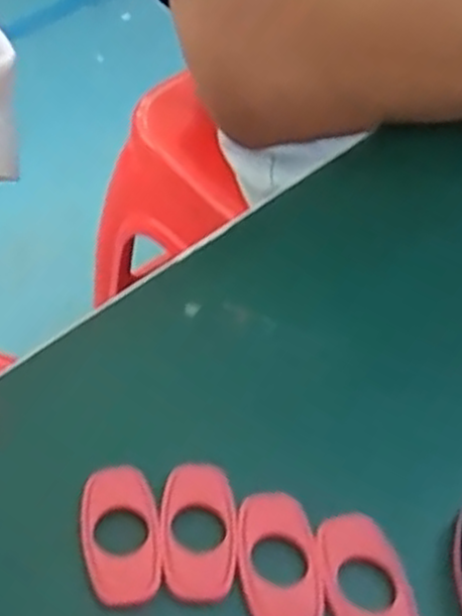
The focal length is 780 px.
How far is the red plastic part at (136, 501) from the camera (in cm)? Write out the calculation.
Endpoints: (118, 466), (125, 607)
True size ≈ 3.4 cm
Size in the image = sqrt((125 - 118)^2 + (607 - 466)^2) = 141 px
Depth = focal length * true size / size in the image = 780 * 3.4 / 141 = 18.8 cm
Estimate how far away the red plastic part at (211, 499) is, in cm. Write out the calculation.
Endpoints: (196, 463), (196, 603)
True size ≈ 3.3 cm
Size in the image = 603 - 463 = 140 px
Depth = focal length * true size / size in the image = 780 * 3.3 / 140 = 18.4 cm
